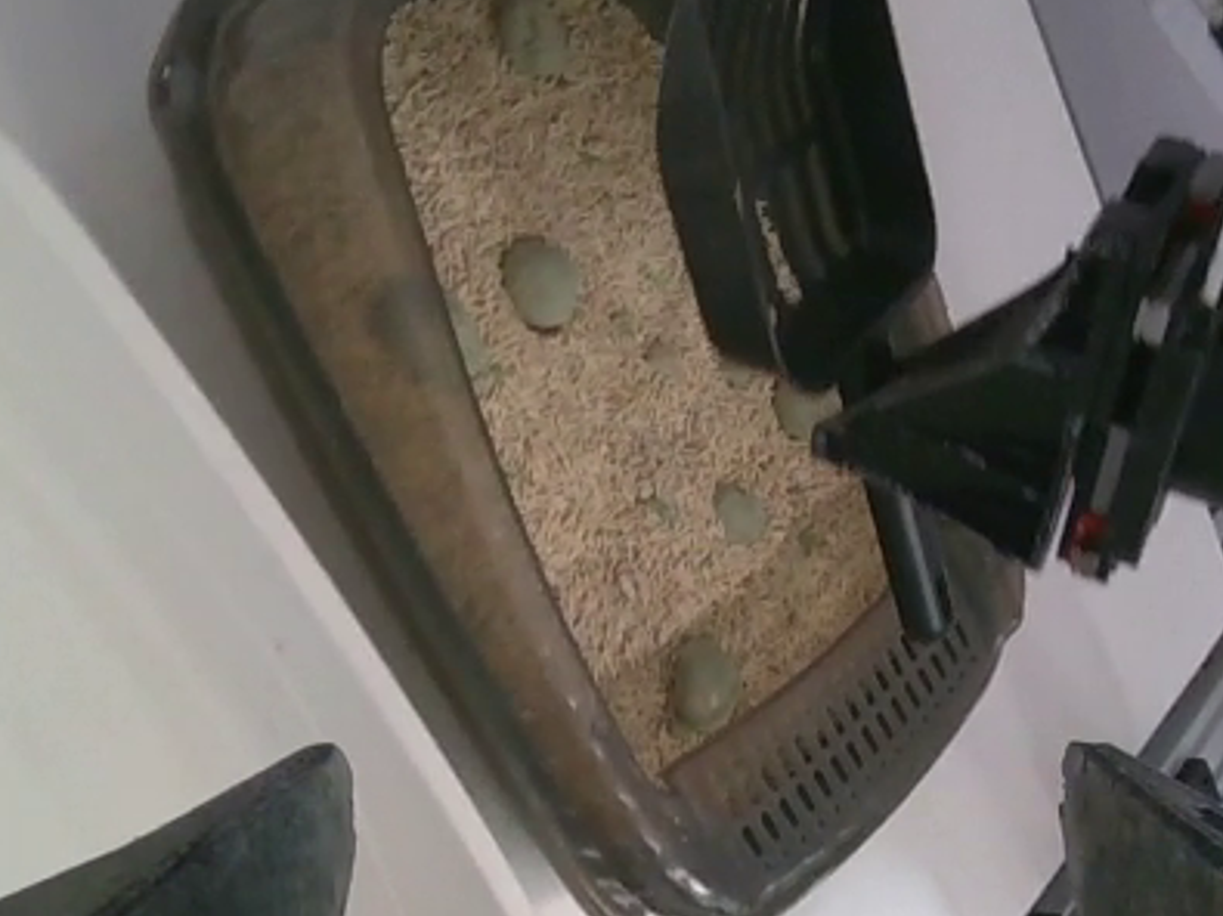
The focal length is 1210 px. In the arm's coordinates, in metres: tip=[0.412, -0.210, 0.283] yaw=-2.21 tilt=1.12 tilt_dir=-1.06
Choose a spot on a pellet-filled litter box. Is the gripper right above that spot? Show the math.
Pellet-filled litter box: pixel (311, 63)
Going straight down, the gripper lands at: (131, 751)
Error right in the picture ~ 0.011 m
Error up in the picture ~ 0.174 m
Picture right, in the arm's axes = (cos(yaw), sin(yaw)) = (cos(-2.21), sin(-2.21)) = (-0.597, -0.803)
Picture up, in the arm's axes = (-sin(yaw), cos(yaw)) = (0.803, -0.597)
Move = error right * picture right + error up * picture up = 0.011 * (-0.597, -0.803) + 0.174 * (0.803, -0.597) = (0.133, -0.113) m
Target = tip + move = (0.412, -0.210) + (0.133, -0.113) = (0.545, -0.323) m
Length of the move = sqrt(0.133**2 + (-0.113)**2) = 0.175 m
Lined up (within 0.02 m)? 0.175 >= 0.02, so no
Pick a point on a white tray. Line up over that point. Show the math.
White tray: pixel (26, 617)
Going straight down, the gripper lands at: (131, 751)
Error right in the picture ~ -0.030 m
Error up in the picture ~ 0.039 m
Picture right, in the arm's axes = (cos(yaw), sin(yaw)) = (cos(-2.21), sin(-2.21)) = (-0.597, -0.803)
Picture up, in the arm's axes = (-sin(yaw), cos(yaw)) = (0.803, -0.597)
Move = error right * picture right + error up * picture up = -0.030 * (-0.597, -0.803) + 0.039 * (0.803, -0.597) = (0.049, 0.001) m
Target = tip + move = (0.412, -0.210) + (0.049, 0.001) = (0.461, -0.209) m
Length of the move = sqrt(0.049**2 + 0.001**2) = 0.049 m
Lined up before moving (within 0.02 m)? 0.049 >= 0.02, so no
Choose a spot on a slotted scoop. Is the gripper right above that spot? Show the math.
Slotted scoop: pixel (797, 193)
Going straight down, the gripper lands at: (131, 751)
Error right in the picture ~ 0.147 m
Error up in the picture ~ 0.166 m
Picture right, in the arm's axes = (cos(yaw), sin(yaw)) = (cos(-2.21), sin(-2.21)) = (-0.597, -0.803)
Picture up, in the arm's axes = (-sin(yaw), cos(yaw)) = (0.803, -0.597)
Move = error right * picture right + error up * picture up = 0.147 * (-0.597, -0.803) + 0.166 * (0.803, -0.597) = (0.046, -0.217) m
Target = tip + move = (0.412, -0.210) + (0.046, -0.217) = (0.458, -0.427) m
Length of the move = sqrt(0.046**2 + (-0.217)**2) = 0.222 m
Lined up (within 0.02 m)? 0.222 >= 0.02, so no
